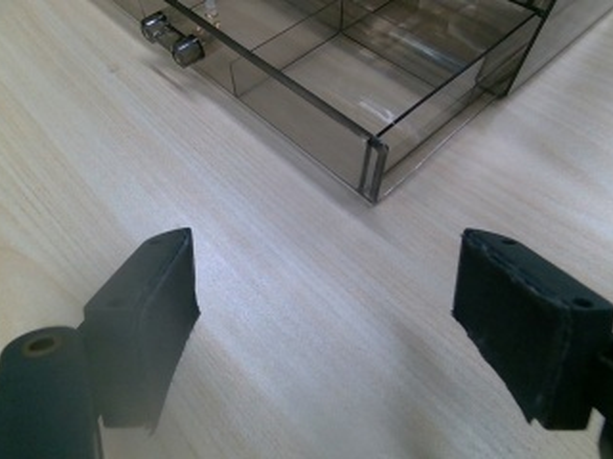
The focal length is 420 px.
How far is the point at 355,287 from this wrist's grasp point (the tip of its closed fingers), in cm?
2.2

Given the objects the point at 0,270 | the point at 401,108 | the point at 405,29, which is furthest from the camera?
the point at 405,29

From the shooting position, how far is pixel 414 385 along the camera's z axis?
0.374 ft

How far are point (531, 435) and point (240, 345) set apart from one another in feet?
0.26

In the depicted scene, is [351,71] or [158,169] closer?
[158,169]

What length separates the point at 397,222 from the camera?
0.471ft

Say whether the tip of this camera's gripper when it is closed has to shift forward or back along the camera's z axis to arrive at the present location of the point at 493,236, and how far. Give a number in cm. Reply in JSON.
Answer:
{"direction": "back", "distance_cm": 2.0}

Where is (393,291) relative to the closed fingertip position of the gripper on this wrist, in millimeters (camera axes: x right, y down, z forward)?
(23, 11, 17)

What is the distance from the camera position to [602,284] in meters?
0.13

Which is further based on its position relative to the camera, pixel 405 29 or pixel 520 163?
pixel 405 29

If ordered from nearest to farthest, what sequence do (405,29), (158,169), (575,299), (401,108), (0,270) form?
(575,299) < (0,270) < (158,169) < (401,108) < (405,29)

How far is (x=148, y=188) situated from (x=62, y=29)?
11.9cm

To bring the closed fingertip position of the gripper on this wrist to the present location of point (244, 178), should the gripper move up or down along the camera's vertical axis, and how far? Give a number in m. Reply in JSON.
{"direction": "up", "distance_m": 0.027}

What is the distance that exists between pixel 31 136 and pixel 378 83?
0.15 metres

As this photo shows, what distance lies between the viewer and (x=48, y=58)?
189mm

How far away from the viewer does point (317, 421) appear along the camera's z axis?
0.354 ft

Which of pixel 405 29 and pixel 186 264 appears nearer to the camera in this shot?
pixel 186 264

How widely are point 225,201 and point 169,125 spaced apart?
4.7cm

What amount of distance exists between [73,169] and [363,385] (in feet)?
0.42

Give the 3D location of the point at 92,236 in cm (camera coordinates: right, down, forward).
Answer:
(-7.2, 0.2, 13.6)

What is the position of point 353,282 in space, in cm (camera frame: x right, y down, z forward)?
(1.4, 1.6, 13.1)

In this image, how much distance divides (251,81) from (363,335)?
0.329ft

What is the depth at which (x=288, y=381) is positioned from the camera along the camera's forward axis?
0.11m

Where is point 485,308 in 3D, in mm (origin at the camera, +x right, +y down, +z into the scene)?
(37, 17, 88)

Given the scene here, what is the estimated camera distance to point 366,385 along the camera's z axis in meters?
0.11

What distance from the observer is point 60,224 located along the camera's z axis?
0.454 feet

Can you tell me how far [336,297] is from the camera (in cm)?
12.8
